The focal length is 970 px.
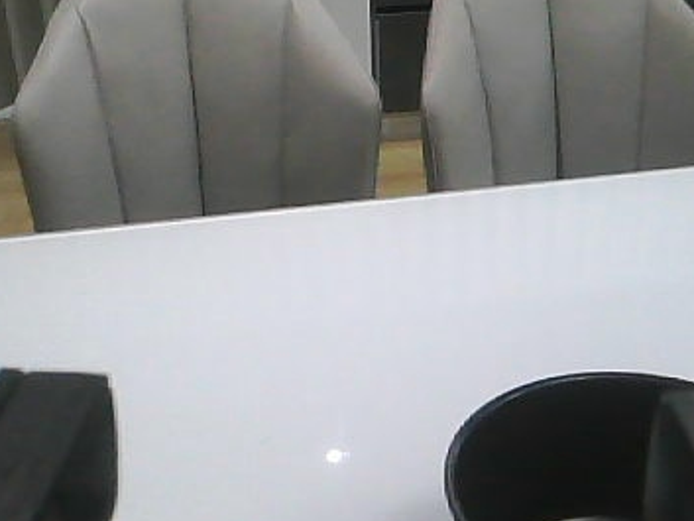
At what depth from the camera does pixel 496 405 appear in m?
0.46

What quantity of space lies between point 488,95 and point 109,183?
0.51 metres

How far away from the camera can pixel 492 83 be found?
130.5 centimetres

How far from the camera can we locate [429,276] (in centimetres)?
79.5

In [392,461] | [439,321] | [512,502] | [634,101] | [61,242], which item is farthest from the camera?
[634,101]

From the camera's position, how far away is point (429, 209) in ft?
3.04

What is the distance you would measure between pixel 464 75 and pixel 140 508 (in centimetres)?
85.2

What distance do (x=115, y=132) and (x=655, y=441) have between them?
117.1 centimetres

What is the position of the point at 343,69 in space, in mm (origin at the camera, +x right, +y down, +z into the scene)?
(-5, -243, 1227)

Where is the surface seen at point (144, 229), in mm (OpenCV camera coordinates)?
(-188, -30, 910)

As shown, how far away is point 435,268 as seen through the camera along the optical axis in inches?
31.72

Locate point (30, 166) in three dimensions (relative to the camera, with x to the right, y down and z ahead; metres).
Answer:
(-0.364, -0.109, 1.134)

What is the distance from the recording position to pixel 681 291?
75.2 centimetres

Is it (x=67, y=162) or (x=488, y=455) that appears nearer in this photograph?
(x=488, y=455)

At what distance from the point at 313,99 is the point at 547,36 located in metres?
0.36

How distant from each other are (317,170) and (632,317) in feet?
2.04

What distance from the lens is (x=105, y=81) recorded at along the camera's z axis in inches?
47.54

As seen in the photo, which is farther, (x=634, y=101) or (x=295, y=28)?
(x=634, y=101)

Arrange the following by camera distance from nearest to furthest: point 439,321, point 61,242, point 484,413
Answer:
point 484,413, point 439,321, point 61,242

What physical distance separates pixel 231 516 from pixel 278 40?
83.6 cm

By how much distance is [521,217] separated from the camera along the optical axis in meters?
0.90

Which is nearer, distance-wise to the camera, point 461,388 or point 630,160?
point 461,388

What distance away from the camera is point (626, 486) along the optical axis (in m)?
0.49
